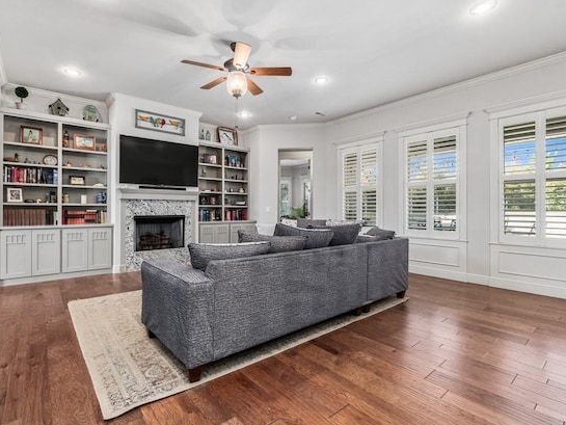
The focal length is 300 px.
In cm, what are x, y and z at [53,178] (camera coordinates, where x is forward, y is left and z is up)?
(462, 368, 55)

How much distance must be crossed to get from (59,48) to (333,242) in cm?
389

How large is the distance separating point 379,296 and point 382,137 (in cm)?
337

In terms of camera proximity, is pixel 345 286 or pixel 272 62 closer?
pixel 345 286

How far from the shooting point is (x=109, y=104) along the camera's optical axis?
201 inches

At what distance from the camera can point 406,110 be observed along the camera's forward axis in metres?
5.35

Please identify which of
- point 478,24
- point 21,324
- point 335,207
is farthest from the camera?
point 335,207

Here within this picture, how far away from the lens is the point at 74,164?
5.03 m

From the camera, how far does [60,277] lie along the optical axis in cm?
438

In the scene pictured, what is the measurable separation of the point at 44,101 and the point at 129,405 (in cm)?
522

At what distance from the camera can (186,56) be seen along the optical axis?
3703 mm

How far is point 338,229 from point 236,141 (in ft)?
15.6

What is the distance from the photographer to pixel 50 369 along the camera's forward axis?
1.93 m

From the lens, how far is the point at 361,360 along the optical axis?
86.6 inches

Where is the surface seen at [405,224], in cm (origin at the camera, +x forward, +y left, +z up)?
(538, -213, -22)

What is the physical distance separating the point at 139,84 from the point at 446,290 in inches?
209

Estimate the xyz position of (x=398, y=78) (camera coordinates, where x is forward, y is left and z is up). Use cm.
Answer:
(445, -166, 195)

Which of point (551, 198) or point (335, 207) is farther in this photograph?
point (335, 207)

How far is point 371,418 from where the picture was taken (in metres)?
1.60

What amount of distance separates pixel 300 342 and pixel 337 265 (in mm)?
752

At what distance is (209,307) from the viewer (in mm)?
1896

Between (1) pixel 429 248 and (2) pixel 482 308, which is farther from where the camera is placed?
(1) pixel 429 248

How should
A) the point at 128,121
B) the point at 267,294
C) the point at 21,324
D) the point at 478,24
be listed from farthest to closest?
the point at 128,121
the point at 478,24
the point at 21,324
the point at 267,294
